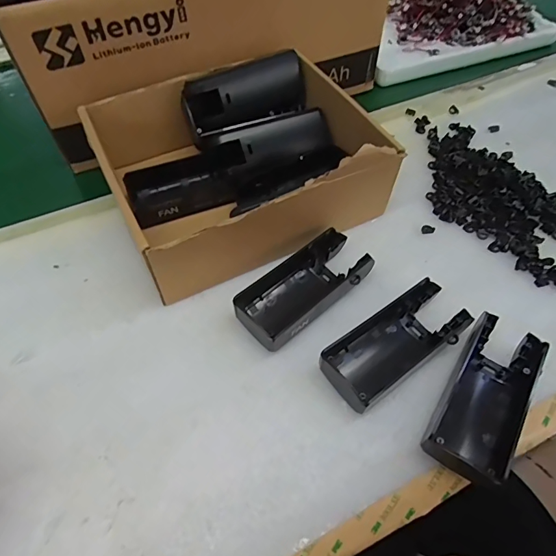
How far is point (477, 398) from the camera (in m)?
0.26
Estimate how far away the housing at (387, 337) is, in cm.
29.5
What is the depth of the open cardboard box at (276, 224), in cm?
35.8
